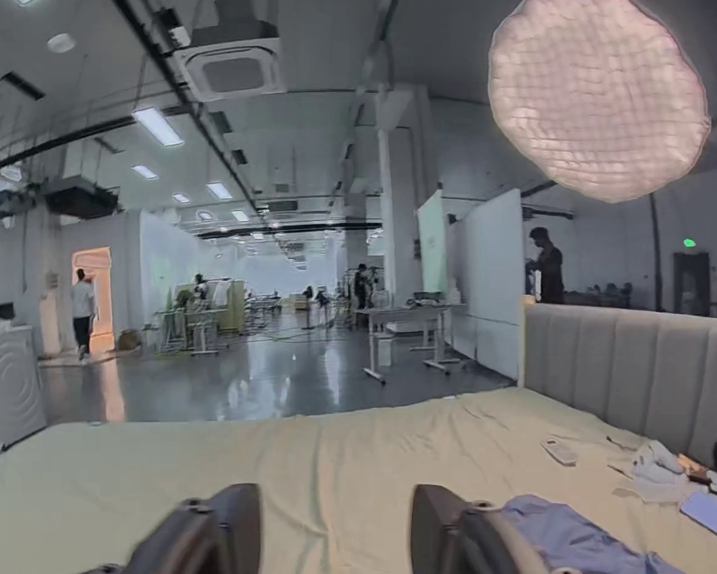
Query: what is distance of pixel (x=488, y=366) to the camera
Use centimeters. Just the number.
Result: 361.4
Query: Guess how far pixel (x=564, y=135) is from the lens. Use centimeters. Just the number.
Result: 117.2
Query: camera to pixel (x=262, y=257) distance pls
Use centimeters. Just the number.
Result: 736.7
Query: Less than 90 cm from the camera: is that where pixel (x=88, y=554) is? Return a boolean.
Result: true
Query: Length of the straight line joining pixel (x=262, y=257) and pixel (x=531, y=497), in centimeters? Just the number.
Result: 730.0
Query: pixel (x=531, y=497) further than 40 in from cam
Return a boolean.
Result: false
